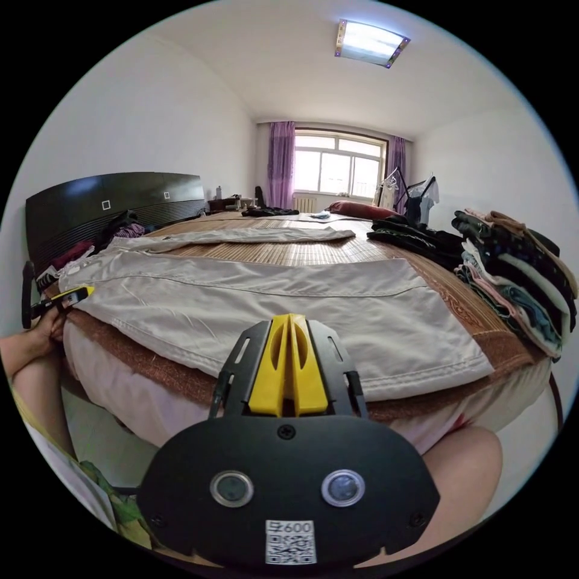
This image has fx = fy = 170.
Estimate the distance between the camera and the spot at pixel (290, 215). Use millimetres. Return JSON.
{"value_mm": 1597}
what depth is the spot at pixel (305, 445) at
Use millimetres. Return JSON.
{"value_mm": 40}
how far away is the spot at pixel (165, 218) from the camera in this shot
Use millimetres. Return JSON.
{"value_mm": 1627}
